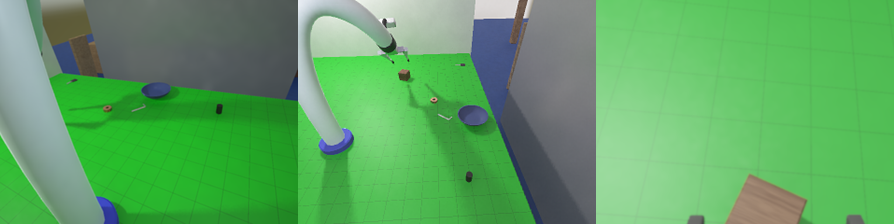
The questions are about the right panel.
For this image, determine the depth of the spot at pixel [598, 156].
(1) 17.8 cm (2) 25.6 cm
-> 2
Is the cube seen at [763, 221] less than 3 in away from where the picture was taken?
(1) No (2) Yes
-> 1
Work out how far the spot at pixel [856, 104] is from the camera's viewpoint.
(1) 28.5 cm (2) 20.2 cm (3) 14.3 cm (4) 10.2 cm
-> 1
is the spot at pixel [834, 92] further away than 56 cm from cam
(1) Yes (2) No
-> 2
